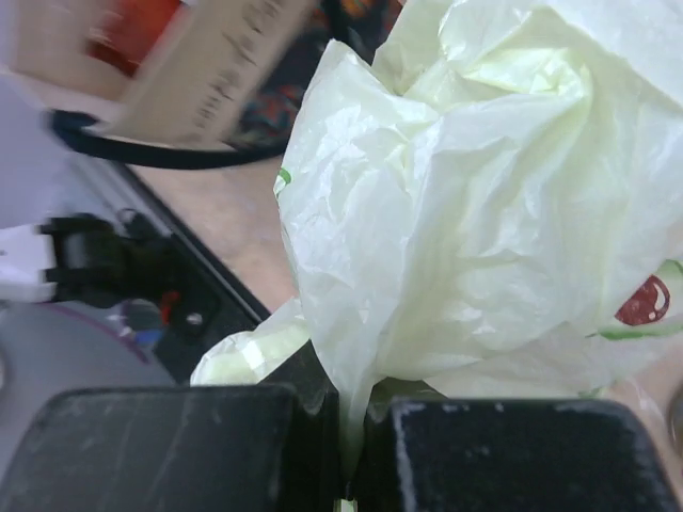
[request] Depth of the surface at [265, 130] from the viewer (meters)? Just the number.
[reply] 0.360
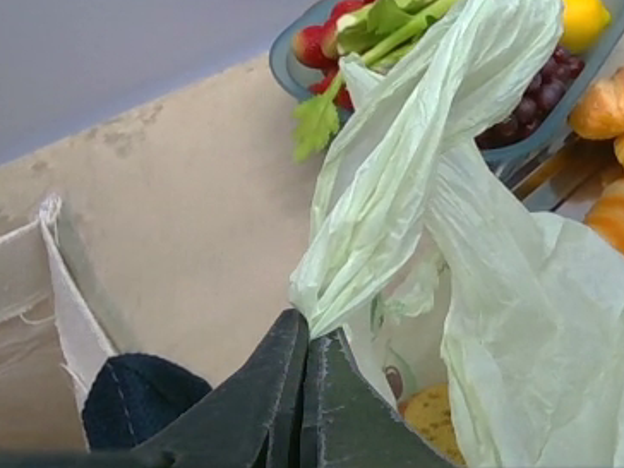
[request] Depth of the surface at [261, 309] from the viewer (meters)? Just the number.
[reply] 0.488
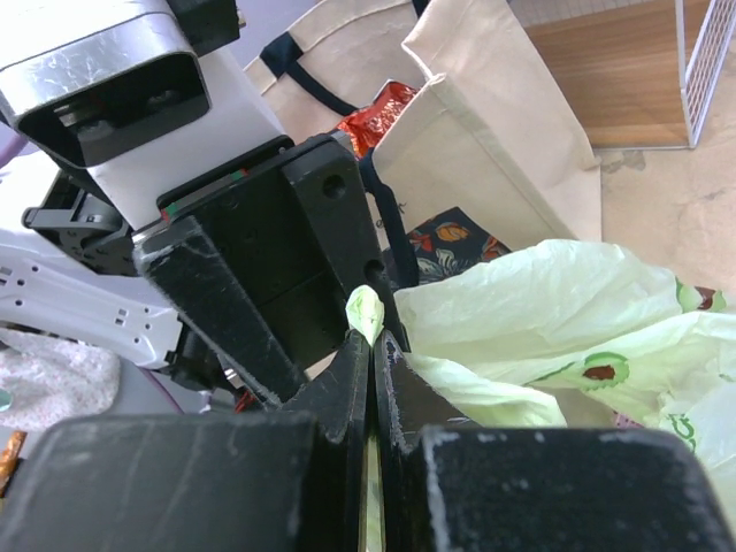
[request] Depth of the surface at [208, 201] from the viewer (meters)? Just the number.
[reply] 0.132
